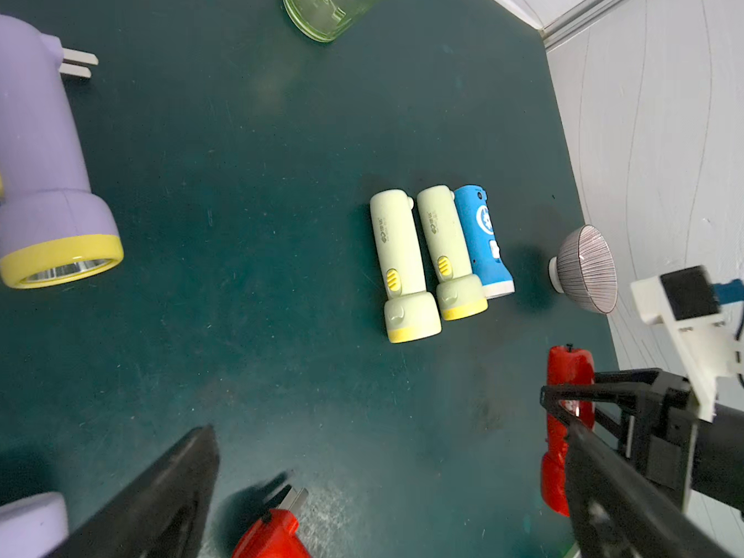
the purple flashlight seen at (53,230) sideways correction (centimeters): 15 to the left
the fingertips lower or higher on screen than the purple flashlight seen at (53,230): lower
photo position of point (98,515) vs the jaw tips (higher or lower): lower
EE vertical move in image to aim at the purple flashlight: up
